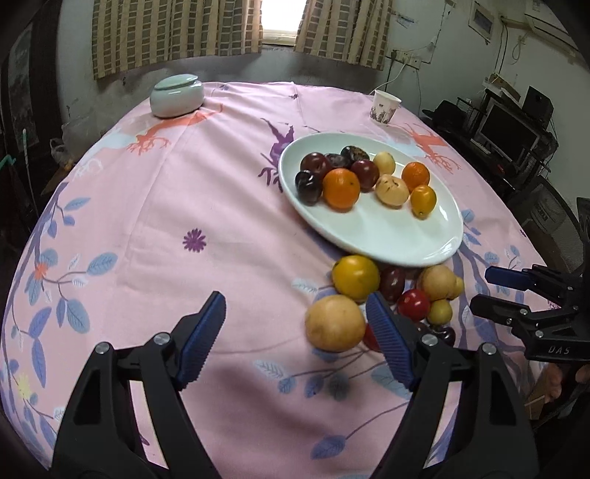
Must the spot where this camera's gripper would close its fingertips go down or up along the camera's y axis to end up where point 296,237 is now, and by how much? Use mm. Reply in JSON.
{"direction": "up", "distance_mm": 32}

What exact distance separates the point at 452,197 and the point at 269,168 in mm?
268

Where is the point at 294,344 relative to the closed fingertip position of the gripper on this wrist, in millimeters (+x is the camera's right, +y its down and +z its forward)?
(0, 50, 29)

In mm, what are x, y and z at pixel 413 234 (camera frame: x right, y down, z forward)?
(144, 0, 250)

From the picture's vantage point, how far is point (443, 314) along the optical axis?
167mm

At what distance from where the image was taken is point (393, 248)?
0.756ft

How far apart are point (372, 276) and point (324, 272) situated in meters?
0.048

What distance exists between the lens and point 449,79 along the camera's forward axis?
0.960 m

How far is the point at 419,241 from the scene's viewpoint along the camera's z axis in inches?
9.53

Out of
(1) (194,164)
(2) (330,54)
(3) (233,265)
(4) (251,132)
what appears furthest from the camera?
(2) (330,54)

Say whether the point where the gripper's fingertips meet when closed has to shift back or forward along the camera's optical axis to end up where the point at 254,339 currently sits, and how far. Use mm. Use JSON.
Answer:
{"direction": "forward", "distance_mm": 28}

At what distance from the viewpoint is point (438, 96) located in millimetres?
1065

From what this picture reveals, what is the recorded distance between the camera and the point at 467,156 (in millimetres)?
880

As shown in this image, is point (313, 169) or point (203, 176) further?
point (203, 176)

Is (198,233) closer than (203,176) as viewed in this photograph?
Yes

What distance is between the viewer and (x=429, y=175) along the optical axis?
0.286 metres

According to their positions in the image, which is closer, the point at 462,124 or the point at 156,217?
the point at 156,217

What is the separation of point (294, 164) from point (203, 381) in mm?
253

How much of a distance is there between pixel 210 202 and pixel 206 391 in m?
0.195

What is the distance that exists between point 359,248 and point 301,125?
0.324 metres

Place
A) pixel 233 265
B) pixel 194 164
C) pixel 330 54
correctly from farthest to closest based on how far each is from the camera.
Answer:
pixel 330 54 > pixel 194 164 > pixel 233 265

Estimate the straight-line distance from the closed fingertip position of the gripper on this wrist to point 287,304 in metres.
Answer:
0.056

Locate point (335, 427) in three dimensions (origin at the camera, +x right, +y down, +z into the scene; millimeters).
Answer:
(29, 137, 115)

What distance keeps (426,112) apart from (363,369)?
1480 mm

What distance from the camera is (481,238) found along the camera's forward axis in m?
0.274

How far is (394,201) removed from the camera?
261 millimetres

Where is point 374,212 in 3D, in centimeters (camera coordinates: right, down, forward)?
(9.7, -2.7, 26.5)
